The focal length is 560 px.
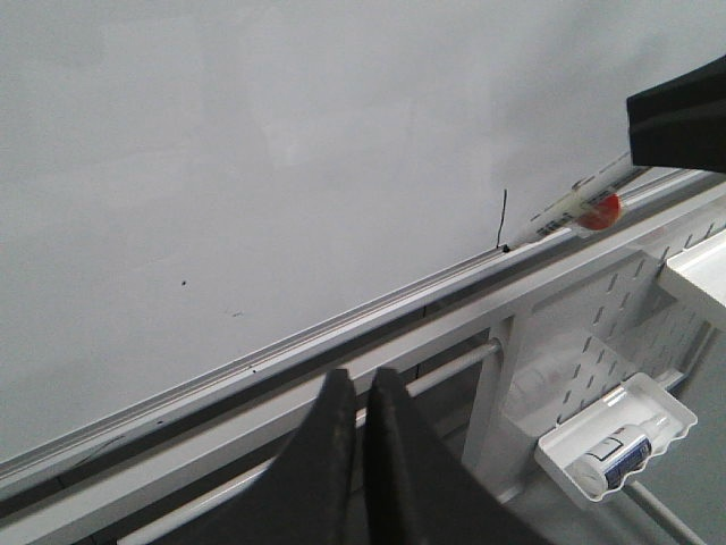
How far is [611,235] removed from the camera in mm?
470

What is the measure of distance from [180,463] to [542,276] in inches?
10.98

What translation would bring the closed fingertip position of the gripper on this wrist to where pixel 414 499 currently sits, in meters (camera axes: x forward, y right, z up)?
(-0.047, 0.007, 0.002)

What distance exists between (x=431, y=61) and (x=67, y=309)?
0.599ft

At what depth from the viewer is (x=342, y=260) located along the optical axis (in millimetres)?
287

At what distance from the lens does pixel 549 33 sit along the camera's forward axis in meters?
0.285

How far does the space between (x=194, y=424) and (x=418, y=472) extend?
0.834 ft

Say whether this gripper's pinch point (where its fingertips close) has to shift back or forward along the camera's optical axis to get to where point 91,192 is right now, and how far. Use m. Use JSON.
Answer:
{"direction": "forward", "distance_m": 0.081}

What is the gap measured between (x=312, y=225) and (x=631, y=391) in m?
0.617

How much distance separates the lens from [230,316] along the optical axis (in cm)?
26.5

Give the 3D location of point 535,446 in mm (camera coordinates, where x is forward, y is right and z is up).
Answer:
(650, 199, -227)

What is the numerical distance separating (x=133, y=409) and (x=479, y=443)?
1.205ft

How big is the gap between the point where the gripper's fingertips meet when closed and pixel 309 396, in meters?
0.228

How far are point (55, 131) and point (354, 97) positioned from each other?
0.113 m

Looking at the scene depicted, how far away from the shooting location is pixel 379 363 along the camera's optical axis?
35.6 cm

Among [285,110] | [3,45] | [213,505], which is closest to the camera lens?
[3,45]

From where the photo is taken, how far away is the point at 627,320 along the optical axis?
604 millimetres

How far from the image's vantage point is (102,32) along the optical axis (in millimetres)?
173

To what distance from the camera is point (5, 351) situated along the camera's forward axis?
21.3cm

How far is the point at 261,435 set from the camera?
327 millimetres

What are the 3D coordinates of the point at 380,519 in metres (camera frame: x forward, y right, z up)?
(0.082, 0.002, -0.039)

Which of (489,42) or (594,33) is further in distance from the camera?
(594,33)

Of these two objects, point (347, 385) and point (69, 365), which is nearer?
point (347, 385)

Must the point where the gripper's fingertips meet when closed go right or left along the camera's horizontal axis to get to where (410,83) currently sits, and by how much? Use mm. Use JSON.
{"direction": "right", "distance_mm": 21}

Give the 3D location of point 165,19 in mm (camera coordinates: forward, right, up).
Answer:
(181, -64, 74)

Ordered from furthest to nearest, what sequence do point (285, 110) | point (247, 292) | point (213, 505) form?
point (213, 505), point (247, 292), point (285, 110)

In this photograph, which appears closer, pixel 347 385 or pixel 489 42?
pixel 347 385
